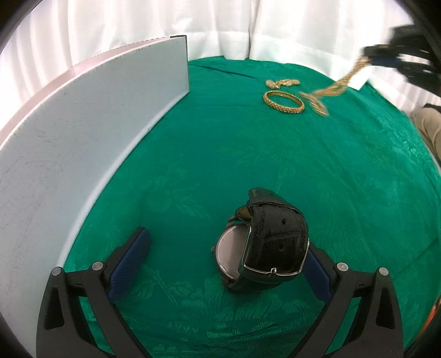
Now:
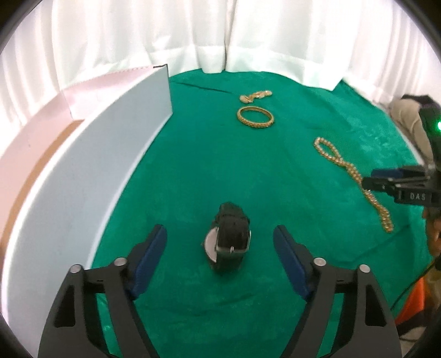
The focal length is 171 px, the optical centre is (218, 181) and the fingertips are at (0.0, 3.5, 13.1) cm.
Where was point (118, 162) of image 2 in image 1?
[115, 133]
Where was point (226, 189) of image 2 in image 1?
[250, 178]
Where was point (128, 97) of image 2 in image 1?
[135, 58]
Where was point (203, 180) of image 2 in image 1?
[219, 165]
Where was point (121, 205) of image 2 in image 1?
[112, 187]
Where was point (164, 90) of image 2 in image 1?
[180, 63]
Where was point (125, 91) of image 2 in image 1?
[132, 50]
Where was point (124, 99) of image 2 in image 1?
[130, 58]
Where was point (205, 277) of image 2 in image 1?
[213, 297]
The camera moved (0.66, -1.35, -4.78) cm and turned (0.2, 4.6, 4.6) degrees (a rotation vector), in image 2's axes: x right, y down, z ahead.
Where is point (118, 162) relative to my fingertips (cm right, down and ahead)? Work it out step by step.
Same point in image 1: (115, 133)
Lens distortion: too large to triangulate
Estimated depth: about 16.8 cm
Right of the camera: about -11.3 cm
Down from the camera: about -2.2 cm
Offset = (right, down, depth) - fingertips = (-11.3, -2.2, 16.8) - (0.0, 3.5, 13.1) = (-11.3, -5.7, 3.7) cm
Is that point where the fingertips would close? no
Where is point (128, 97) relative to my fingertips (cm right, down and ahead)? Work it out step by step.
Same point in image 1: (135, 58)
Lens distortion: too large to triangulate
Estimated depth: about 15.6 cm
Right of the camera: about -10.2 cm
Down from the camera: about -9.6 cm
Offset = (right, down, depth) - fingertips = (-10.2, -9.6, 15.6) - (0.0, 3.5, 13.1) = (-10.2, -13.1, 2.5) cm
Is that point where the fingertips would close? no
